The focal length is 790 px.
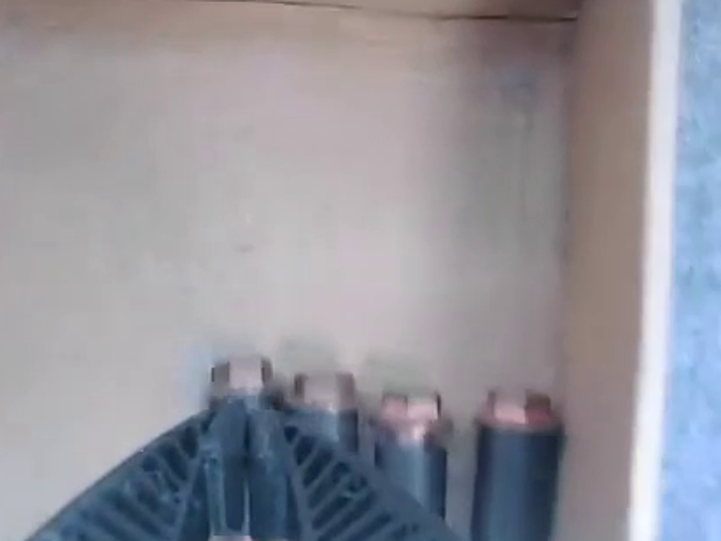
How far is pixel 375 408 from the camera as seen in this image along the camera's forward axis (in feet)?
0.66

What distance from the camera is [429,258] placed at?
8.18 inches

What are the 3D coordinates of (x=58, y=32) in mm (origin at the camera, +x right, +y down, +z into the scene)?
(-87, -69, 230)

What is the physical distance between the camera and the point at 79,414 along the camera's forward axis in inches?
8.35

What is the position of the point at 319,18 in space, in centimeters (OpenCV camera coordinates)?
(-1.1, -7.0, 22.2)

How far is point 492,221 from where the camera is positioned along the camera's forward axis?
0.21 metres

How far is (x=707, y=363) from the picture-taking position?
19.4 centimetres

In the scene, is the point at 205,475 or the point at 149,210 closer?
the point at 205,475

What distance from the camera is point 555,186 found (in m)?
0.21

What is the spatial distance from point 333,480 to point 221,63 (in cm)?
15.1

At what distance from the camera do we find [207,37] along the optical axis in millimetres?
224

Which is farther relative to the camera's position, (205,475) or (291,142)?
(291,142)

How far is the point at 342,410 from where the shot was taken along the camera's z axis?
7.43 inches

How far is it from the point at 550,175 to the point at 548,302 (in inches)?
1.31

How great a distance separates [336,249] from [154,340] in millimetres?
55

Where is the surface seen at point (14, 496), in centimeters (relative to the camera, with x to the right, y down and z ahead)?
(-9.2, 6.0, 21.0)

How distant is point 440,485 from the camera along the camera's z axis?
191 millimetres

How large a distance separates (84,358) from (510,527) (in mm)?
120

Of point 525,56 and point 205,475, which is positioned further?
point 525,56

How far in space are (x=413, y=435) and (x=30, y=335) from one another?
110 mm

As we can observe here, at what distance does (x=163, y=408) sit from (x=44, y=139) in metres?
0.09
